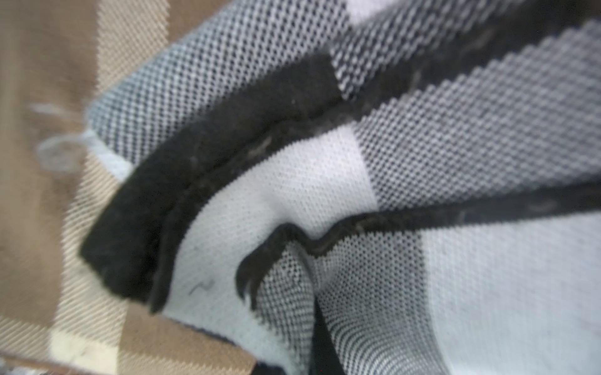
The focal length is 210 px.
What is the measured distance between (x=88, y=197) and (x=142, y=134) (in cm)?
4.4

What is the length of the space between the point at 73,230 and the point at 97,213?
13mm

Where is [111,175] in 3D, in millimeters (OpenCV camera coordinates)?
(-70, -3, 80)

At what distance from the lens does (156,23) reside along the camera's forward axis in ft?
0.229

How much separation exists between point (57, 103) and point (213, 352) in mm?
111

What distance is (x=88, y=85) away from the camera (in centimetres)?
7.5

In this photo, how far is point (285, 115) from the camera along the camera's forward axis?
0.061 metres

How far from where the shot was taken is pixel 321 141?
2.47 inches

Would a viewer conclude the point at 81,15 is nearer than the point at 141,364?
Yes

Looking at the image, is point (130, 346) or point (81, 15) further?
point (130, 346)

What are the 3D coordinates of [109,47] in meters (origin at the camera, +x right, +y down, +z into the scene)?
(-0.065, -0.044, 0.073)

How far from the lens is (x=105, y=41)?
2.86 inches

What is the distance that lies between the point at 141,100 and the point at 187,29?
2.8 cm

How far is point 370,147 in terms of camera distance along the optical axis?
0.062m

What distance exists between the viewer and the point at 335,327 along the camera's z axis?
0.085 metres

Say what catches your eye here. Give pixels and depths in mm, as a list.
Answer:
- blanket (292, 182): 69 mm

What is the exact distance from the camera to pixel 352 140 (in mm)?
62
